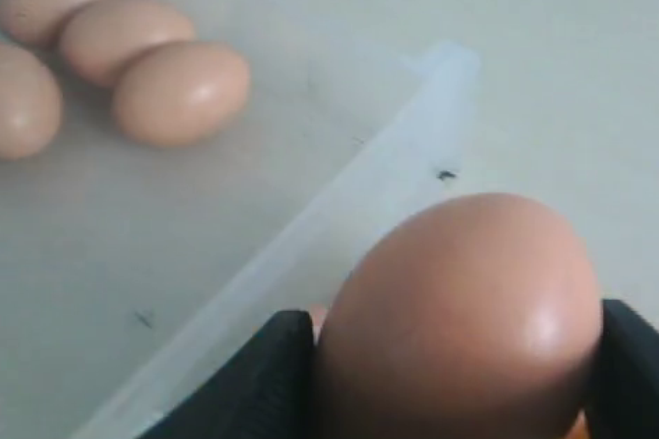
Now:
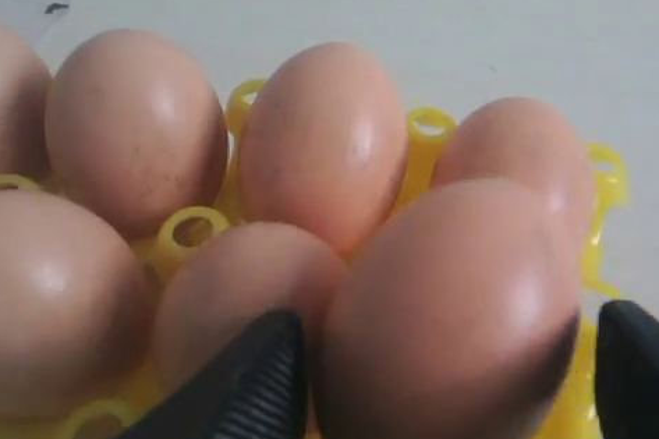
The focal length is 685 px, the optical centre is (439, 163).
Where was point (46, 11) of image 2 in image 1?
[439, 177]
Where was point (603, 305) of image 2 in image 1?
on the gripper
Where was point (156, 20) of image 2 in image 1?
hidden
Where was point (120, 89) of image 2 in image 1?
hidden
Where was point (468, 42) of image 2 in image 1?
out of view
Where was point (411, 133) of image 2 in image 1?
out of view
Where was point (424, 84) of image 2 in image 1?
out of view
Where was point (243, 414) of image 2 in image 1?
on the gripper
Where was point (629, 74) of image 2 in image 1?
out of view
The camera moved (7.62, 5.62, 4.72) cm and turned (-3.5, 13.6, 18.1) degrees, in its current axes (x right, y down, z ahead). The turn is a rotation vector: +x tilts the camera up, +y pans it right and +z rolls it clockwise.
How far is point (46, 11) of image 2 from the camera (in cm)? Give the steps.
In image 1: (439, 177)
Lens distortion: small
Without the rotation = (439, 177) rotated by (3.5, -13.6, -18.1) degrees = (274, 161)
Disparity in x = 274 − 46 = 228 px
Pixels from centre = 274 − 439 = -165 px
Depth = (focal length × move right − pixels from centre × move ahead) ÷ disparity = (685 × 7.62 − (-165) × 4.72) ÷ 228 = (5219.7 − (-778.8)) ÷ 228 = 5998.5 ÷ 228 = 26.3 cm
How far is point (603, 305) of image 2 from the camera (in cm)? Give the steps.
In image 1: it moves with the camera, so can't triangulate
Estimated depth ≈ 11.5 cm
